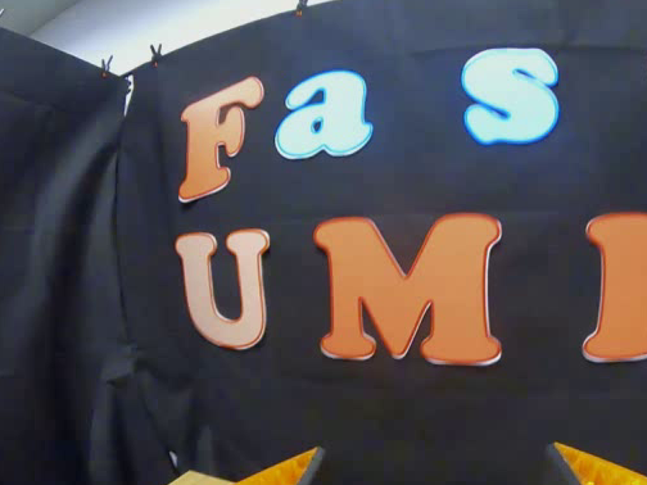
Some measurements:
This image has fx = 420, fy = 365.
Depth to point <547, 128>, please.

0.699m

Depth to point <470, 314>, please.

0.728m

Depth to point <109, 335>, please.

1.200m

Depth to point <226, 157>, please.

1.058m

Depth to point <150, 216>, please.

1.197m

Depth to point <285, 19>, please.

1.042m

